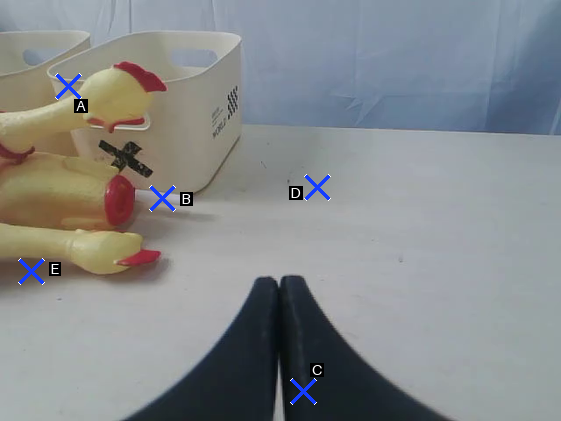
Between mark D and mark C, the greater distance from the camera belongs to mark D.
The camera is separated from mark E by 41.0 cm.
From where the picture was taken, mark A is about 43.9 cm away.
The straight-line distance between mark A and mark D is 29.2 cm.
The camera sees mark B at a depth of 49.9 cm.
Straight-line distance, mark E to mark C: 42.0 cm.
